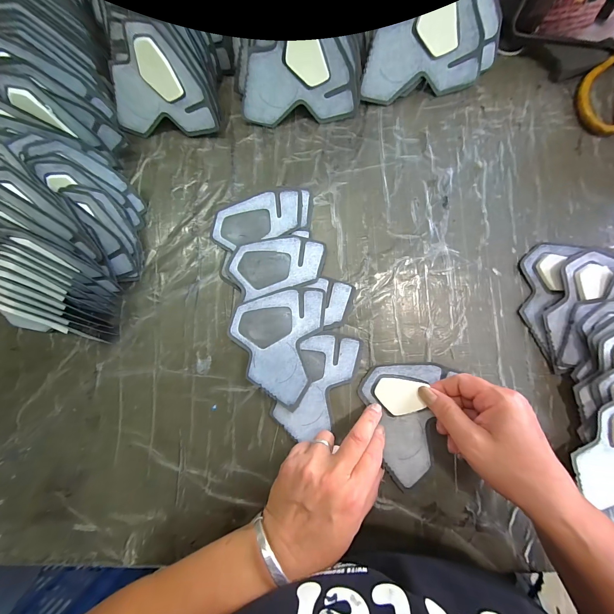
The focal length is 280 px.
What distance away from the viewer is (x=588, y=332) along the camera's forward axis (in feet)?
0.880

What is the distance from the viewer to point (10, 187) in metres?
0.258

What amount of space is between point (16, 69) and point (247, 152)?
0.219 m

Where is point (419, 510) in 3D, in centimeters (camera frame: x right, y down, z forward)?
(11.3, 20.6, 28.2)

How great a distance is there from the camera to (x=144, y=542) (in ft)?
0.973

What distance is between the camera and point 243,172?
0.334 metres

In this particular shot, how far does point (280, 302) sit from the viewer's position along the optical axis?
30.7cm

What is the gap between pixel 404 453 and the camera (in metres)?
0.286

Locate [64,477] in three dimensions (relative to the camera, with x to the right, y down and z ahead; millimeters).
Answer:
(-268, 189, 310)

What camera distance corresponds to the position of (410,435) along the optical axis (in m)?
0.289

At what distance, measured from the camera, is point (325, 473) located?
23.3 centimetres

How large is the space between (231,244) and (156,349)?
149mm

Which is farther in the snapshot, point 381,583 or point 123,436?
point 123,436

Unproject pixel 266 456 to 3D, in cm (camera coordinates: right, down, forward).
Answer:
(-4.3, 15.9, 29.7)

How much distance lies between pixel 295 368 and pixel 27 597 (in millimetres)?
821

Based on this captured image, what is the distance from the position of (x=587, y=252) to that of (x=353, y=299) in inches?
9.11

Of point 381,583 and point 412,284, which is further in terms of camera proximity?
point 412,284

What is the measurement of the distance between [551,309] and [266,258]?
30.0 centimetres

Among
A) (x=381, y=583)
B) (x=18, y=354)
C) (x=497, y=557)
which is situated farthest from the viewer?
(x=18, y=354)

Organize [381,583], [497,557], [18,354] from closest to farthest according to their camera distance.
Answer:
[381,583]
[497,557]
[18,354]

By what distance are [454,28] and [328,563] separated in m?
0.492

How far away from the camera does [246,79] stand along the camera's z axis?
309 millimetres

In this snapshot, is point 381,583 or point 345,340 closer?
point 381,583
